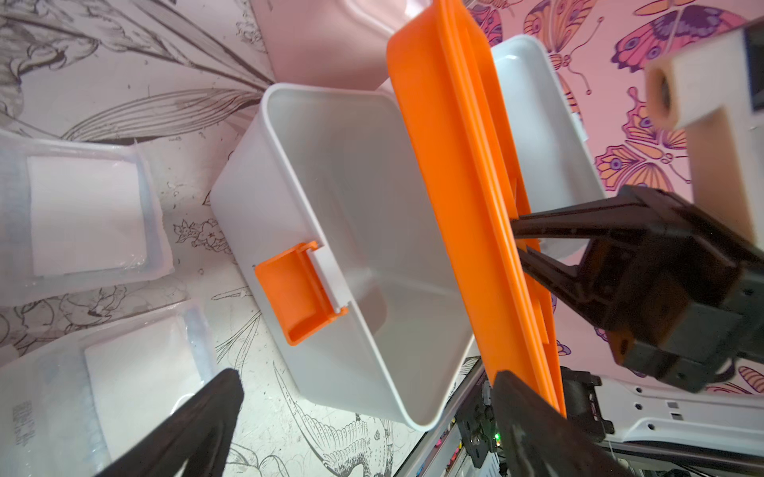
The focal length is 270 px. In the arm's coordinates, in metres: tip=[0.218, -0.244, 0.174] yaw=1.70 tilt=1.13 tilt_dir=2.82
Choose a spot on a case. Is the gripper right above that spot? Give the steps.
Case: at (248, 215)
Going straight down, the gripper lands at: (219, 384)
Error right in the image ≈ -0.025 m (as if seen from straight overhead; perspective puts the point's pixel right of the landing spot)
Error up in the image ≈ 0.099 m
Image right, in the arm's axes = (cos(yaw), sin(yaw)) = (cos(1.70), sin(1.70)) = (-0.129, 0.992)
Image up, in the arm's axes = (-sin(yaw), cos(yaw)) = (-0.992, -0.129)
Move = error right * image right + error up * image up = -0.025 * (-0.129, 0.992) + 0.099 * (-0.992, -0.129) = (-0.095, -0.038) m
Goal = tip + move = (0.218, -0.244) + (-0.095, -0.038) = (0.123, -0.282) m
Distance to move = sqrt((-0.095)^2 + (-0.038)^2) = 0.102 m
Lined up (within 0.02 m)? 0.102 >= 0.02, so no
